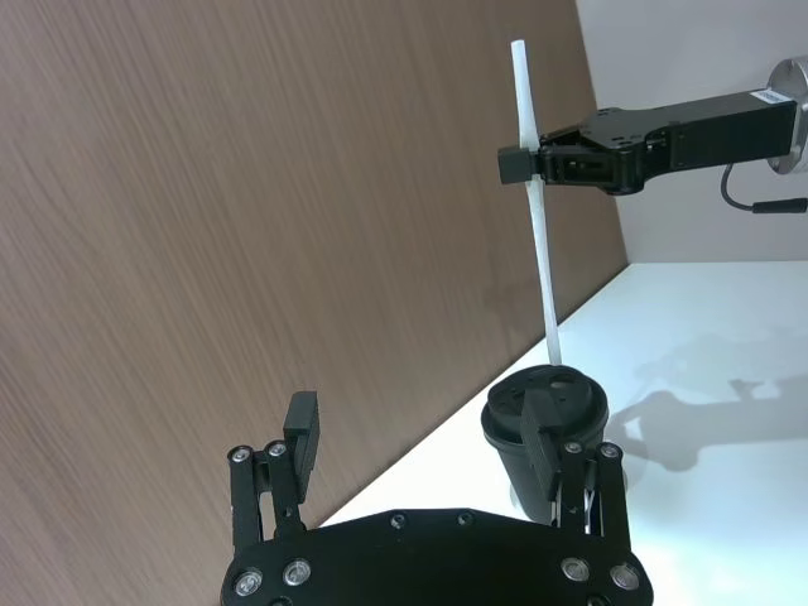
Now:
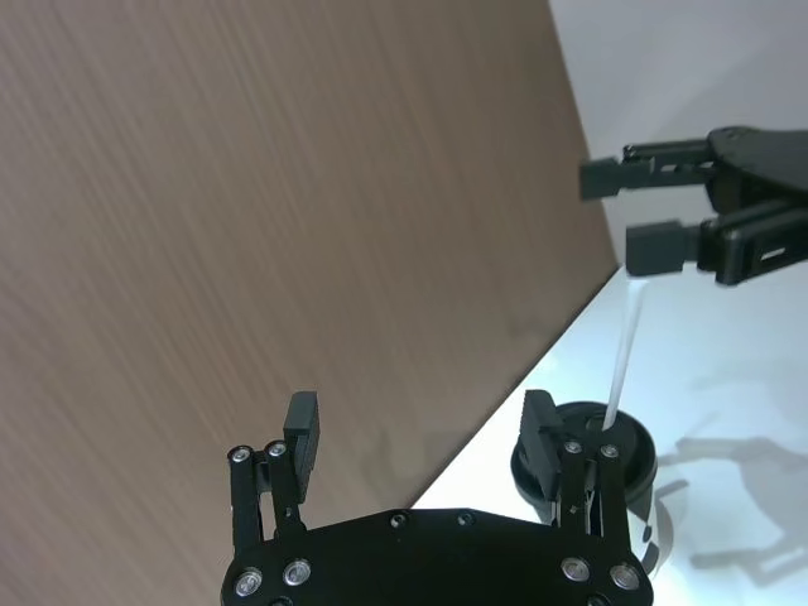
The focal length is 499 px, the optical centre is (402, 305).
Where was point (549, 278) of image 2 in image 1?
[555, 266]
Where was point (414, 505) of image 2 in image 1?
[402, 459]
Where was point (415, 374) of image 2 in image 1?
[413, 340]
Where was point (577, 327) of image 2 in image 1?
[578, 316]
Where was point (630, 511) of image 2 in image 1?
hidden
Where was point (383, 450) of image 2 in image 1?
[376, 404]
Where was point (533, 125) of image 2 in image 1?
[550, 118]
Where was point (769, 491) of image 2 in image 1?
[723, 466]
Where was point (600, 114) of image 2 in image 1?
hidden
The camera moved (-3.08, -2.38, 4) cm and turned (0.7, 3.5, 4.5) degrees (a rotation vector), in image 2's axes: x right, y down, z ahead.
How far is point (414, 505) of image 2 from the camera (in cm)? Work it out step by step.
Same point in image 1: (402, 459)
Lens distortion: small
With the camera's turn undone = (402, 459) rotated by (-0.7, -3.5, -4.5) degrees = (384, 467)
Disparity in y = 467 - 505 = -38 px
Pixels from centre = 467 - 305 = 162 px
Depth = (focal length * move down - pixels from centre * move ahead) / disparity = (499 * (-2.38) - 162 * 4) / (-38) = (-1187.62 - 648) / (-38) = -1835.62 / (-38) = 48.3 cm
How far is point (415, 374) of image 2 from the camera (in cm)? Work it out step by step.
Same point in image 1: (413, 340)
Lens distortion: small
With the camera's turn undone = (413, 340) rotated by (-0.7, -3.5, -4.5) degrees = (385, 346)
Disparity in x = 385 - 415 = -30 px
Pixels from centre = 385 - 402 = -17 px
Depth = (focal length * move right - pixels from centre * move ahead) / disparity = (499 * (-3.08) - (-17) * 4) / (-30) = (-1536.92 - (-68)) / (-30) = -1468.92 / (-30) = 49.0 cm
